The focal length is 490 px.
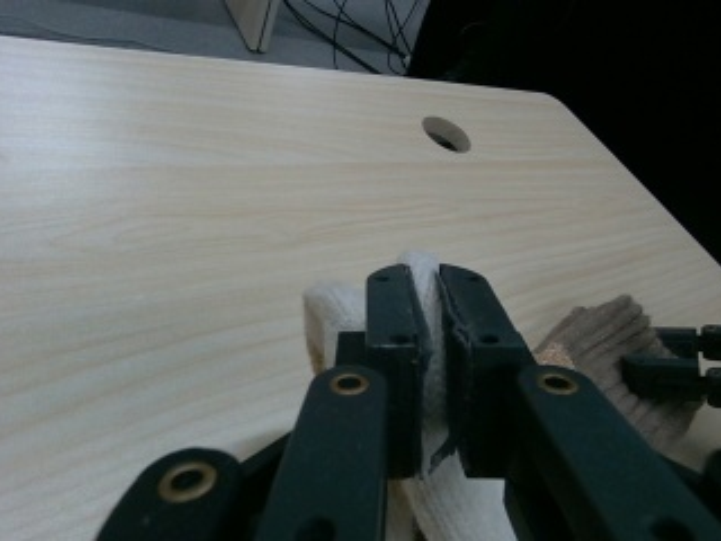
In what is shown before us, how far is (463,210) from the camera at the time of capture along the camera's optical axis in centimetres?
37.2

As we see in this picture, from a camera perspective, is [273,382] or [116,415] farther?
[273,382]

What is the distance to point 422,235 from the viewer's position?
334 millimetres

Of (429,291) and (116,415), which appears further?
(116,415)

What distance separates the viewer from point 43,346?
0.652 feet

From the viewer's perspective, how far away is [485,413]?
79mm

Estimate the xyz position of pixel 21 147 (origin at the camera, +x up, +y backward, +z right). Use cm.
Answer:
(6.2, -25.3, -17.1)

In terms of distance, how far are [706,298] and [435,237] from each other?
0.291m

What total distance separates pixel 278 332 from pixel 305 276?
1.60 inches

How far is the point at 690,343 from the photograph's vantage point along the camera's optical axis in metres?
0.284

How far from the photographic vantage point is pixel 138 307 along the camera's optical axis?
22.4 cm

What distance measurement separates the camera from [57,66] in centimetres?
30.1

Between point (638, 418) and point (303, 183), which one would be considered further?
point (303, 183)

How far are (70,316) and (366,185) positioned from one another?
199mm

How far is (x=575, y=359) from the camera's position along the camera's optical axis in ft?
0.878

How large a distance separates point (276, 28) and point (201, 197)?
1634 mm

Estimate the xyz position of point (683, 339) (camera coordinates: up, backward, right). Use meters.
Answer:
(-0.042, -0.285, 0.196)

